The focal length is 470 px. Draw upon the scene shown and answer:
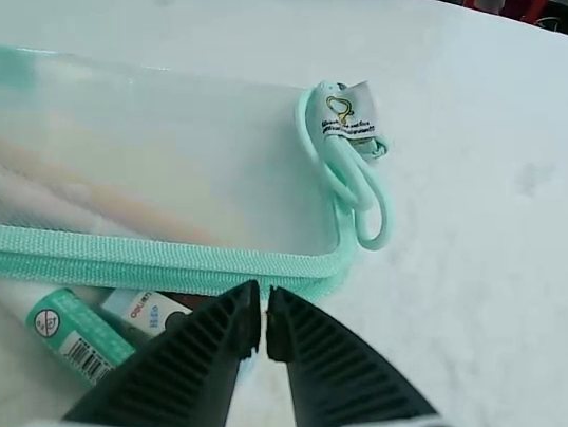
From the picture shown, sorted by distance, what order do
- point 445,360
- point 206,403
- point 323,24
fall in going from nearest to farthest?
point 206,403, point 445,360, point 323,24

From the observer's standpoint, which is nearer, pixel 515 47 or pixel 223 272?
pixel 223 272

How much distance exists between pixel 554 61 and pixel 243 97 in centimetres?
26.6

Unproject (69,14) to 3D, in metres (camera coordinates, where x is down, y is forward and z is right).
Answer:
(-0.119, 0.289, -0.129)

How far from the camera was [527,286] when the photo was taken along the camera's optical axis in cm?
24.4

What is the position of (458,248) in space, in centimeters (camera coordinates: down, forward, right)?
(1.9, 24.9, 9.2)

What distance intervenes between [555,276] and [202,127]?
8.06 inches

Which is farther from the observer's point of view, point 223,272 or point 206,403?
point 223,272

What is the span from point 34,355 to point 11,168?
0.090 m

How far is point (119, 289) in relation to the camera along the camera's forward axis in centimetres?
18.0

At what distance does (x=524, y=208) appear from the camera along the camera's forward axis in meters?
0.277

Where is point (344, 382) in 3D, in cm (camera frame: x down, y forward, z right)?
(3.3, 9.4, 1.2)

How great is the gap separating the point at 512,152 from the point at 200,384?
275 millimetres

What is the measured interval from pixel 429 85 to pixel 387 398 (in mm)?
279

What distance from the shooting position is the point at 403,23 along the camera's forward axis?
364 mm

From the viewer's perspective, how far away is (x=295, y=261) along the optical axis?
186mm

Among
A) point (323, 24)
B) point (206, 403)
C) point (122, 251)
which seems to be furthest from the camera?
point (323, 24)

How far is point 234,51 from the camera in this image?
30.2 cm

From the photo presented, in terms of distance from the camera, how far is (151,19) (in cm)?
30.3

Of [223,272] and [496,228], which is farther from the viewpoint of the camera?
[496,228]

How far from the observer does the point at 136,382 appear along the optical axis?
93mm

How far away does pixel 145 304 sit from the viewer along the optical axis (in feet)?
0.589
